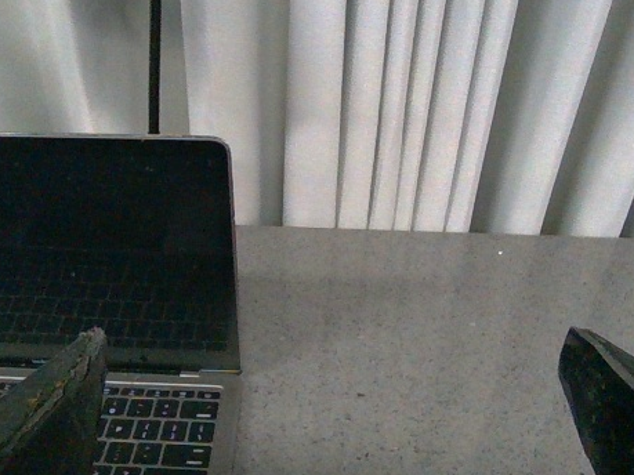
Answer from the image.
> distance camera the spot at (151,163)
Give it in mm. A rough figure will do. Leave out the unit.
295
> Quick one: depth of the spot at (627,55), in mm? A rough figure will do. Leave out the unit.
544
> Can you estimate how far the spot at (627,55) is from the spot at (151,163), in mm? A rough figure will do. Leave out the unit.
483
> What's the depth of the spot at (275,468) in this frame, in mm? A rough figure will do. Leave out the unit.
369
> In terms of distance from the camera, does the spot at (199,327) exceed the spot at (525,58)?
No
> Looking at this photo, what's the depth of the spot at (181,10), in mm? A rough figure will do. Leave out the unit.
506
